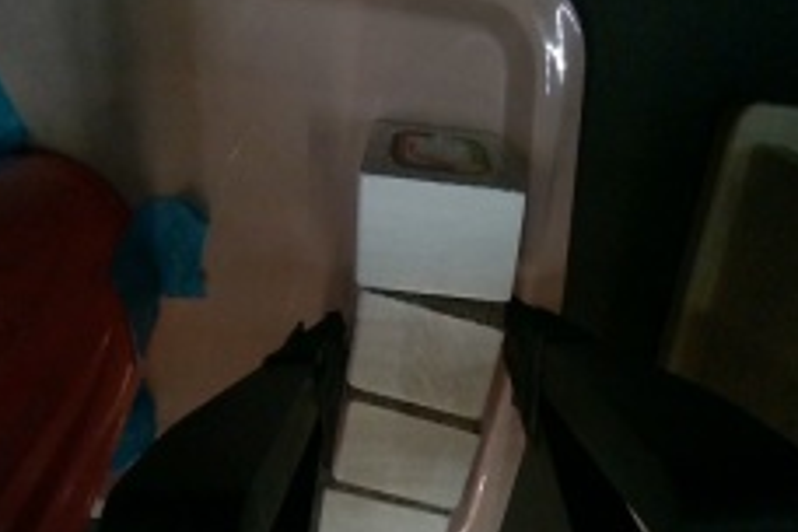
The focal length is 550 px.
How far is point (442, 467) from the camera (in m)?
0.146
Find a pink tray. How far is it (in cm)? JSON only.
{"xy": [547, 64], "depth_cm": 14.3}
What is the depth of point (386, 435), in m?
0.143
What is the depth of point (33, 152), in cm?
15.6
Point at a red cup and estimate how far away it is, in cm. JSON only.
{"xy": [15, 379], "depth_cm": 10.4}
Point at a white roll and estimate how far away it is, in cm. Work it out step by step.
Position in the image: (439, 232)
Endpoints: (362, 205), (519, 218)
Span in pixels = √((519 − 362)² + (218 − 205)²) = 158 px
Real span ≈ 3.5 cm
Distance from the camera = focal length × real span / span in pixels = 550 × 3.5 / 158 = 12.2 cm
